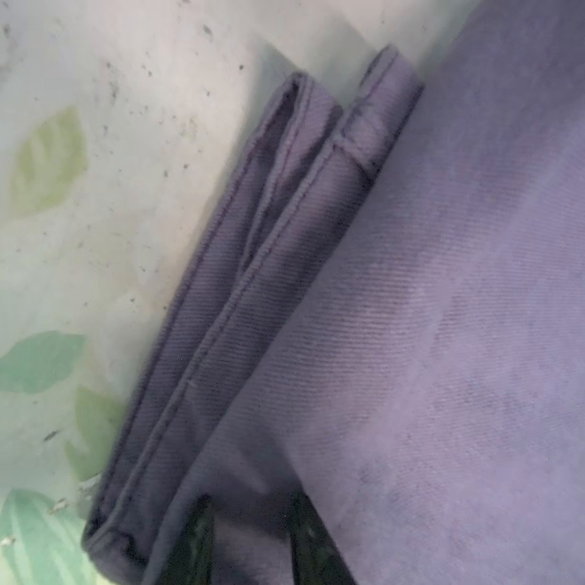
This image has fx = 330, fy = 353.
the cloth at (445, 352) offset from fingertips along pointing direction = 2.4 cm
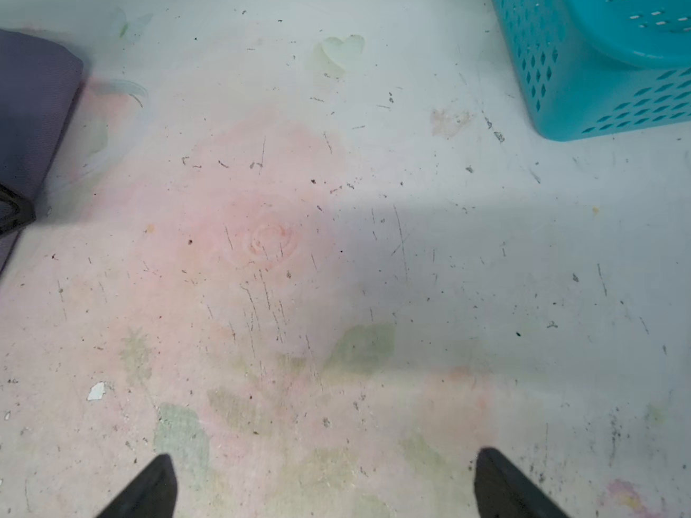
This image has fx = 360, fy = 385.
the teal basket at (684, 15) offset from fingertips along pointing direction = 24.6 cm
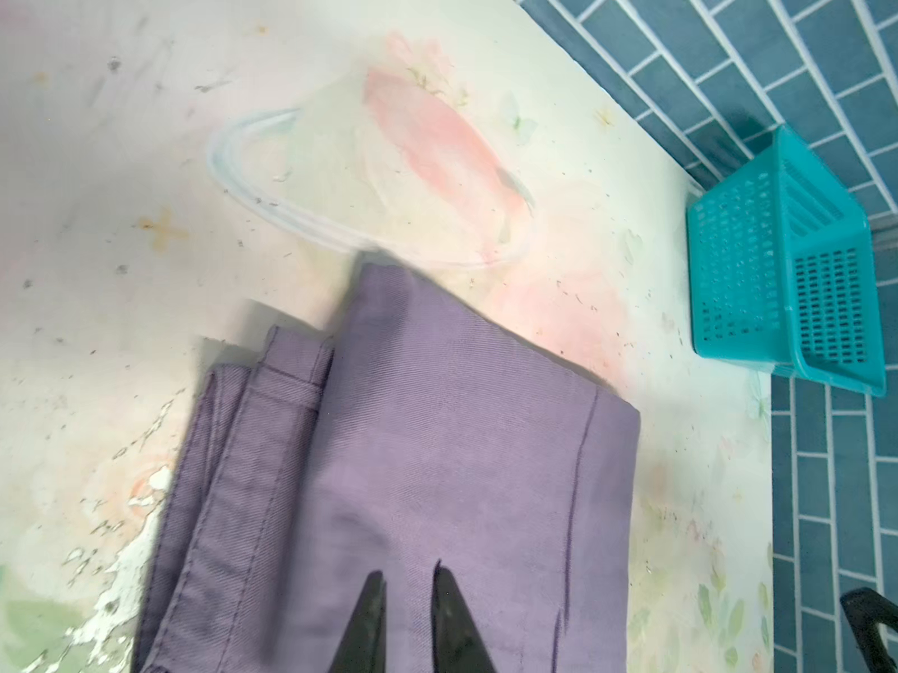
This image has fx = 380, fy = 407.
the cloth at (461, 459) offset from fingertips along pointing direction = 12.5 cm
